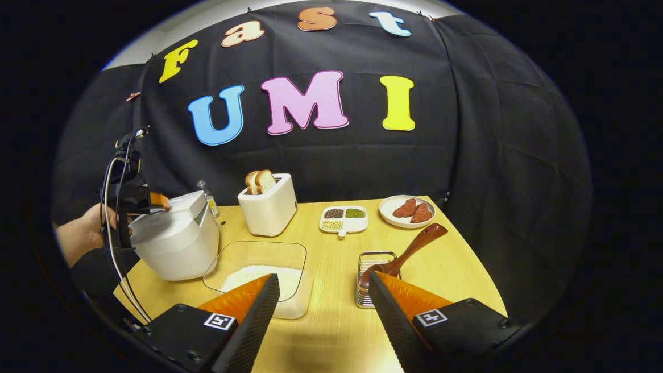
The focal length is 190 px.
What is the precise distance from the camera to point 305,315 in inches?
10.71

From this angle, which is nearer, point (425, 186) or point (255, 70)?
point (255, 70)

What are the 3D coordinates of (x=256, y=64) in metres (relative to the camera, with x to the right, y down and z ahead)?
(-0.331, -0.652, 0.609)

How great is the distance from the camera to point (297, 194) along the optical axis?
86.2cm

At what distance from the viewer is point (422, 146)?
799 mm

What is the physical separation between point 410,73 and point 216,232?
1.123 meters

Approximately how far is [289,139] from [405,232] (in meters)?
0.621

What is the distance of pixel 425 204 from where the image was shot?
606 millimetres

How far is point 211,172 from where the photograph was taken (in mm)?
793

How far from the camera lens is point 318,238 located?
532 mm

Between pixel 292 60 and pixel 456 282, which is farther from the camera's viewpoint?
pixel 292 60

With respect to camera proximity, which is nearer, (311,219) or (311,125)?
(311,219)

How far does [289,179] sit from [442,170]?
30.68 inches

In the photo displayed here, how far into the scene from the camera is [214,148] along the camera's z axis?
75.0 centimetres

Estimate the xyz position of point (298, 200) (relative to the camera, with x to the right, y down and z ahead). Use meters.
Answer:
(-0.161, 0.076, 0.874)

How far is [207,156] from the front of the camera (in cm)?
76.2

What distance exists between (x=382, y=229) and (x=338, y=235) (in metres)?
0.140

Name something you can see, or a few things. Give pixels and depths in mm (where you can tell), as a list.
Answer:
- clear tray [261, 274]
- chopstick holder [364, 300]: 280 mm
- toaster [268, 206]: 526 mm
- plate [390, 207]: 647 mm
- wooden spoon [403, 257]
- divided dish [343, 219]: 606 mm
